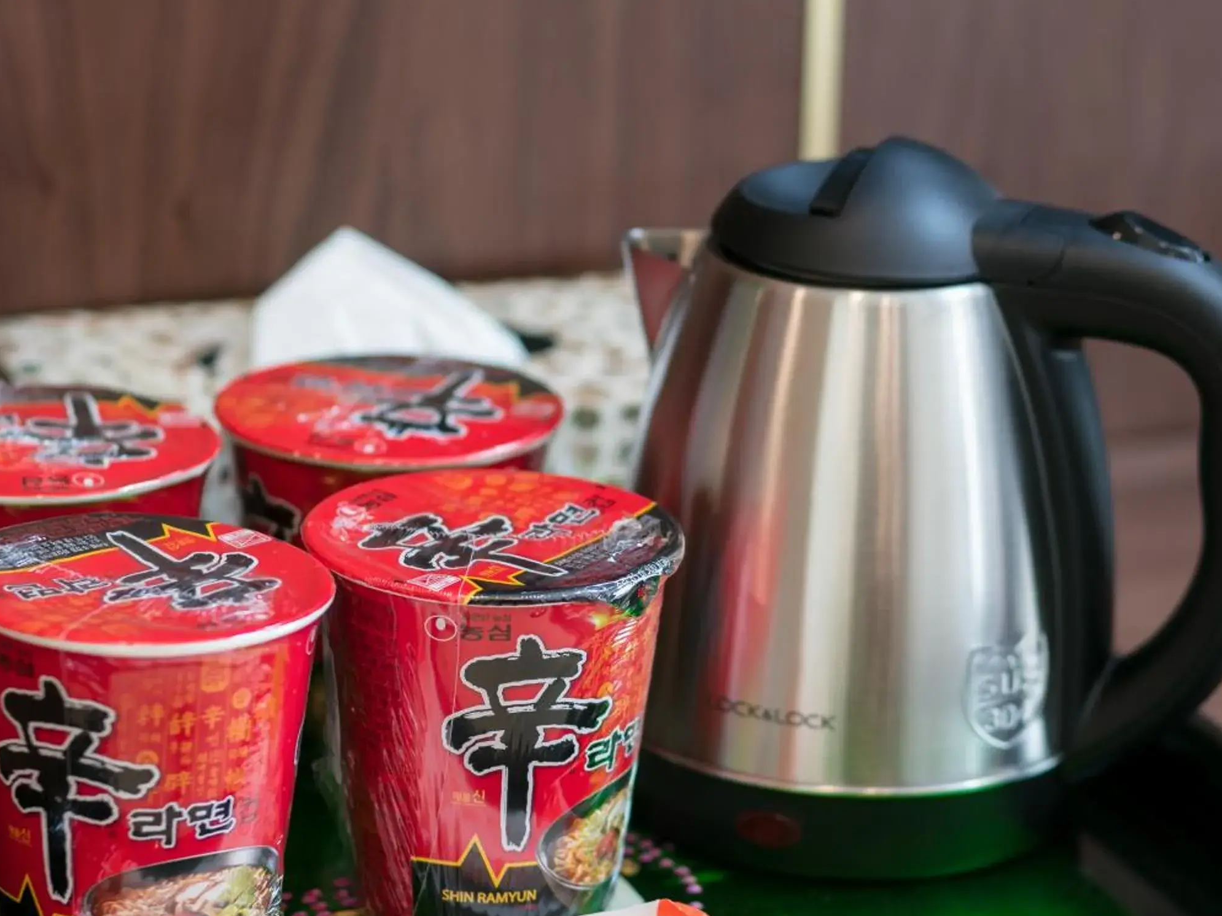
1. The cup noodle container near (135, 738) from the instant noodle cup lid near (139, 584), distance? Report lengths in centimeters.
Approx. 4.3 centimeters
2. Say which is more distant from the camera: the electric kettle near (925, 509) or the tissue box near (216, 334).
The tissue box
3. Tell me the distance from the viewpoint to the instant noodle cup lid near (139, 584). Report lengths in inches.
Approx. 28.9 inches
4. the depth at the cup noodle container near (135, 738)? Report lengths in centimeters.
Approx. 71.0 centimeters
